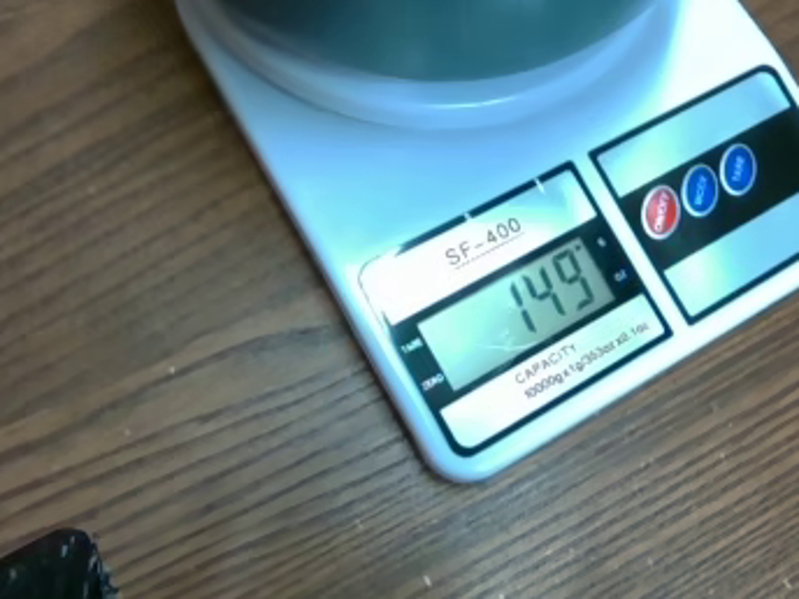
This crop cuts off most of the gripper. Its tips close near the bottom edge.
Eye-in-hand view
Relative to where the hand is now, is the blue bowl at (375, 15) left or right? left
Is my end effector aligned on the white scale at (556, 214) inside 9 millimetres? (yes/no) no
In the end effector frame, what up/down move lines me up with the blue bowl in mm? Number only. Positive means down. -59
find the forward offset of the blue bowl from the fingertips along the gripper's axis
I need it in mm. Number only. 81
